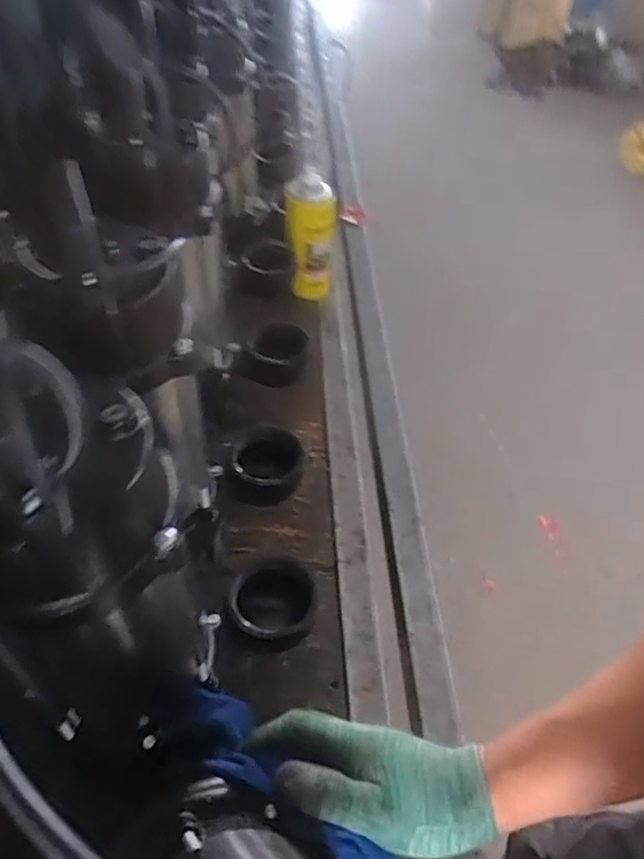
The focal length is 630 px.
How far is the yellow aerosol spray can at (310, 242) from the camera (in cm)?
89.9
